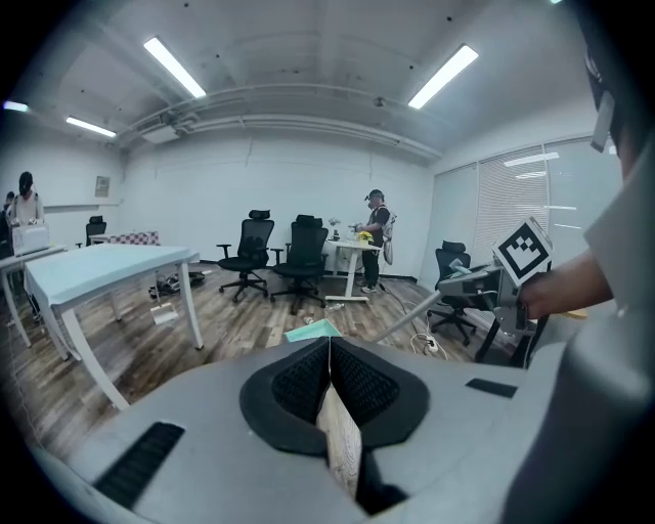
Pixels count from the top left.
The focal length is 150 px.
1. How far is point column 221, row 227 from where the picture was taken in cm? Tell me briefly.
Point column 221, row 227 sits 272 centimetres from the camera.
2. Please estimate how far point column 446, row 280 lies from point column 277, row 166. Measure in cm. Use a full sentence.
The direct distance between point column 446, row 280 and point column 277, row 166 works out to 329 centimetres.
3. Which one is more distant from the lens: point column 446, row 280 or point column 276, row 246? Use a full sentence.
Comparing how far point column 446, row 280 and point column 276, row 246 are from the camera, the farther is point column 276, row 246.
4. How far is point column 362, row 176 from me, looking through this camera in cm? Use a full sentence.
The estimated depth of point column 362, row 176 from the camera is 284 centimetres.
